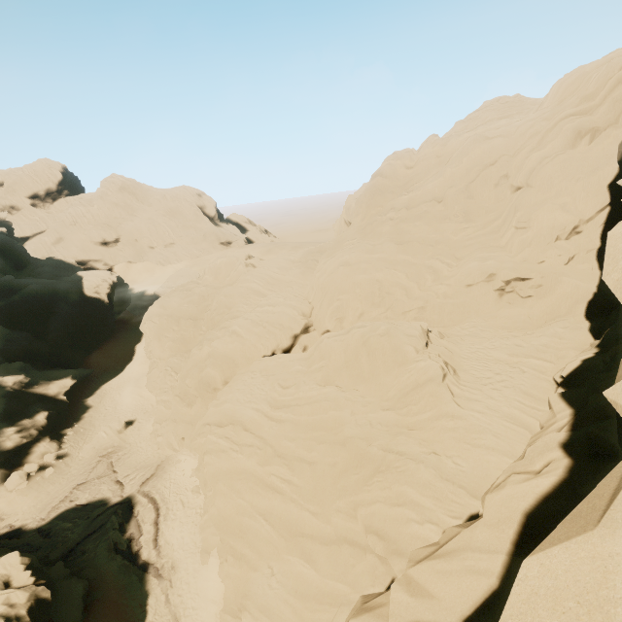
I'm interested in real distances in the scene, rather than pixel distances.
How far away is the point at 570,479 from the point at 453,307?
1780 cm

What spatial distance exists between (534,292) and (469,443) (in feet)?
40.9

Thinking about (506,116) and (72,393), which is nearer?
(506,116)

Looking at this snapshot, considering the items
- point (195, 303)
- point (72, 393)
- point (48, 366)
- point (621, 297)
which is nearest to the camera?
point (621, 297)

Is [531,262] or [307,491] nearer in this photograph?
[307,491]

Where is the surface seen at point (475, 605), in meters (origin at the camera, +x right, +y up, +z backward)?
(2.85, -5.11, -5.39)

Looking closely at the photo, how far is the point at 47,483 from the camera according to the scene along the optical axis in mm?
29594

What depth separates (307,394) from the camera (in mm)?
19875

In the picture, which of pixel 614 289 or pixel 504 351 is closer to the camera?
pixel 614 289

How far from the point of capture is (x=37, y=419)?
34.9 meters

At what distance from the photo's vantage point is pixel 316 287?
29.7 meters

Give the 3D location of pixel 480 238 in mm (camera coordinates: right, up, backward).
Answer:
(12551, 5358, -23016)

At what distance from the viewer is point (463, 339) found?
19766mm

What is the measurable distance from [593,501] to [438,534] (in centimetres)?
1139

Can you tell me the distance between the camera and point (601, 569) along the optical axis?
183 centimetres

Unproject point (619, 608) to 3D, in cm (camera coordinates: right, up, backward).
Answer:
(166, -161, -168)

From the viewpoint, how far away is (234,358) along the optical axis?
1049 inches

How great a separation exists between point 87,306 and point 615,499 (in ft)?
208

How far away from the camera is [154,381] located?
41.7m

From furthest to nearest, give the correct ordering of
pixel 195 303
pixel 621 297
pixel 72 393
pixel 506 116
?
pixel 72 393
pixel 195 303
pixel 506 116
pixel 621 297

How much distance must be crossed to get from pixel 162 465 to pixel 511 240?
35.6 metres

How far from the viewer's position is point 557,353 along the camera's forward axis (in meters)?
16.5

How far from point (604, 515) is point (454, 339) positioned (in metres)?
18.6
